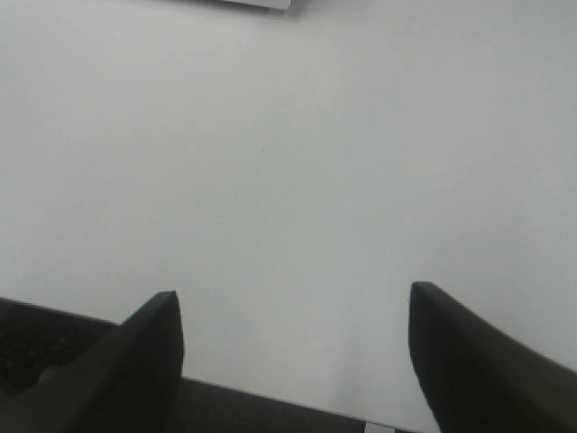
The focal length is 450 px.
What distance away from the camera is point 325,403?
0.31 m

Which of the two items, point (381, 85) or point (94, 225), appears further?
point (381, 85)

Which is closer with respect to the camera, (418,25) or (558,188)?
(558,188)

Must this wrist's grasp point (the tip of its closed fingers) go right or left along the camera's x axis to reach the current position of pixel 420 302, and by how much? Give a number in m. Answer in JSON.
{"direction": "right", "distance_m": 0.031}

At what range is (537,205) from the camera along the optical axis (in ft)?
1.22

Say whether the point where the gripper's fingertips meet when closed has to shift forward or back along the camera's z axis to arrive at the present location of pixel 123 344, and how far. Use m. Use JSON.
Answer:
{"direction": "back", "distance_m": 0.031}

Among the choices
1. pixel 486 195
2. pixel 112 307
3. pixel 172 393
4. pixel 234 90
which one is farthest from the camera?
pixel 234 90

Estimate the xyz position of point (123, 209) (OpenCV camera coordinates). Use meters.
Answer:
(-0.135, 0.008, 0.369)

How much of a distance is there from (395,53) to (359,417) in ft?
1.07

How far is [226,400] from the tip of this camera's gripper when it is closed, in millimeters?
219

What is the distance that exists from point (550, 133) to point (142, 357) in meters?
0.42

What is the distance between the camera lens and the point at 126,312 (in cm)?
33.4

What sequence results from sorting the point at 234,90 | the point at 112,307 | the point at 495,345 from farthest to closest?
1. the point at 234,90
2. the point at 112,307
3. the point at 495,345

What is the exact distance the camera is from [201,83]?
1.400 ft

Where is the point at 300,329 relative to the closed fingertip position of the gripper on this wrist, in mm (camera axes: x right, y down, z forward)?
(8, 63, 208)

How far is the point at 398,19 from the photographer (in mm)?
464

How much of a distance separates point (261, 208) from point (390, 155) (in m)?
0.12

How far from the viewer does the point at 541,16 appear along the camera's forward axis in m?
0.47

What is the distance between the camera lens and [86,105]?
1.360 ft

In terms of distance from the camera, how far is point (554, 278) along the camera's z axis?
1.136 feet

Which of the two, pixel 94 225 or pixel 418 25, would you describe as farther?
pixel 418 25

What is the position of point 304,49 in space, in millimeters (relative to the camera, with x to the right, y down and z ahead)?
(15, -149, 446)

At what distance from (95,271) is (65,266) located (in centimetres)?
2.3

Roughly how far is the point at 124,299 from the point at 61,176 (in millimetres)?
124

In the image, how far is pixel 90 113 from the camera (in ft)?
1.35

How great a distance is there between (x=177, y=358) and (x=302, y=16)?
421 millimetres

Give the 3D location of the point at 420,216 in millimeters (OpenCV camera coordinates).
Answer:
(107, 13, 368)
